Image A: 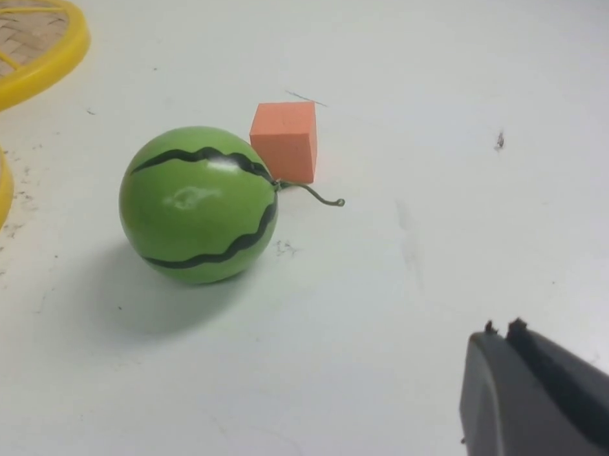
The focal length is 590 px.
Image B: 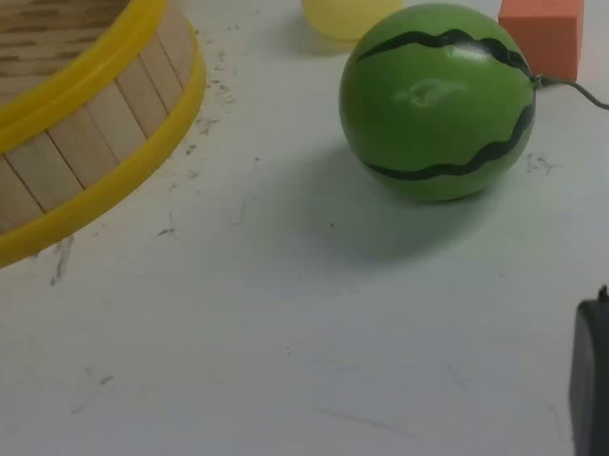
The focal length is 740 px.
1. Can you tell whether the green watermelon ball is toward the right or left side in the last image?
Right
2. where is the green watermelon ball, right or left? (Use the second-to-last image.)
Left
